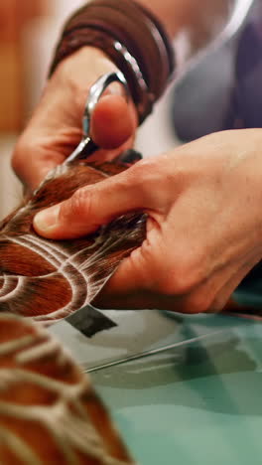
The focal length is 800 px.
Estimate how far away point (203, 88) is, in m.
0.734
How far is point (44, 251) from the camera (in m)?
0.425
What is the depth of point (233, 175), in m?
0.446
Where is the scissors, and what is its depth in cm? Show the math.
Location: (88, 110)
Edge pixels: (69, 162), (112, 73)
Apparent size = sqrt((112 - 69)^2 + (162 - 73)^2) = 99 px
Physical size ≈ 6.5 cm
Distance = focal length * physical size / apparent size = 800 * 6.5 / 99 = 52.5 cm
